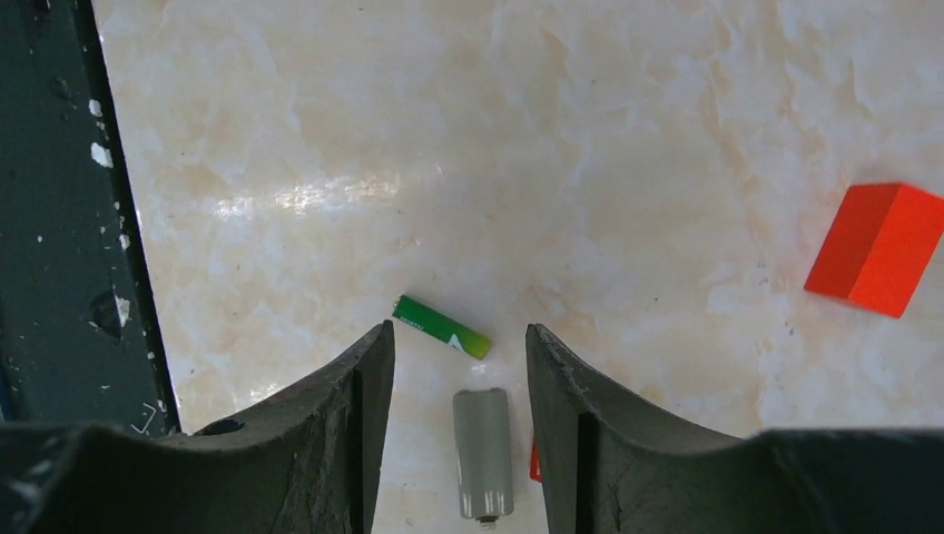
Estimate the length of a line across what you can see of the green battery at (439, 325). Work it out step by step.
True size ≈ 4.3 cm
Endpoints: (397, 304), (488, 351)
Size in the image = √((488 − 397)² + (351 − 304)²) = 102 px
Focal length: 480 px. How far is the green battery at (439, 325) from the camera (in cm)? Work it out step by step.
Distance from the camera = focal length × true size / size in the image = 480 × 4.3 / 102 = 20.2 cm
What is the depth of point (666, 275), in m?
0.211
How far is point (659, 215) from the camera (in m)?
0.207
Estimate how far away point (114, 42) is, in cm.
18.8
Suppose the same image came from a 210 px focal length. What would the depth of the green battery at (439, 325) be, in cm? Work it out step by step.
Distance from the camera = focal length × true size / size in the image = 210 × 4.3 / 102 = 8.9 cm
